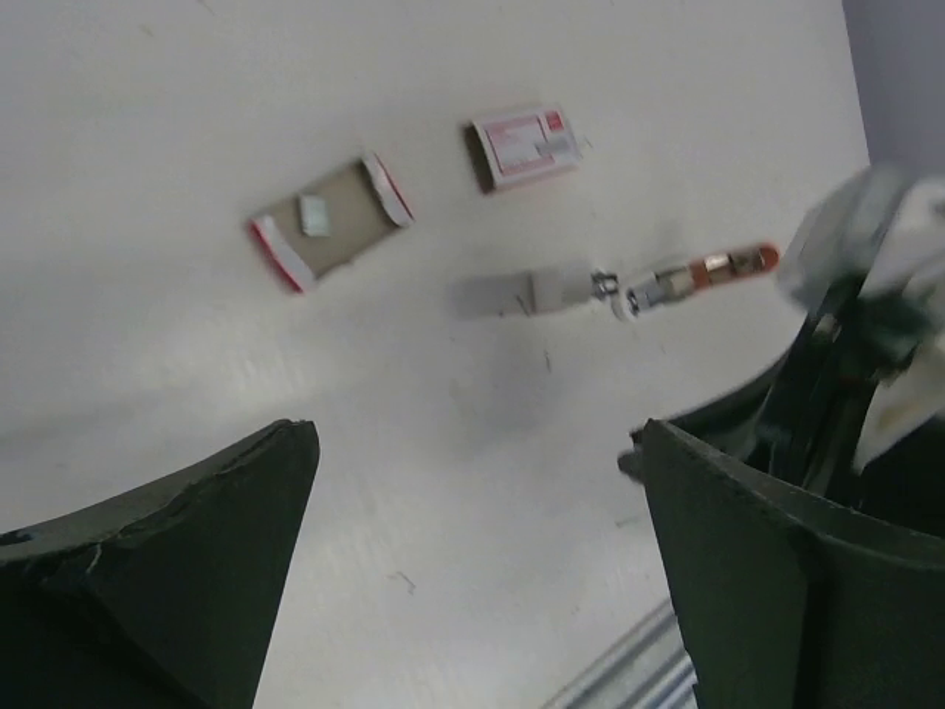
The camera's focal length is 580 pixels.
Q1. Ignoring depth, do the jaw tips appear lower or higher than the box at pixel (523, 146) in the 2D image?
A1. Lower

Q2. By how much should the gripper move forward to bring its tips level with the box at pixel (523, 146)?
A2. 22.3 centimetres

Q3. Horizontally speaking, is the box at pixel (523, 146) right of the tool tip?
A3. Yes

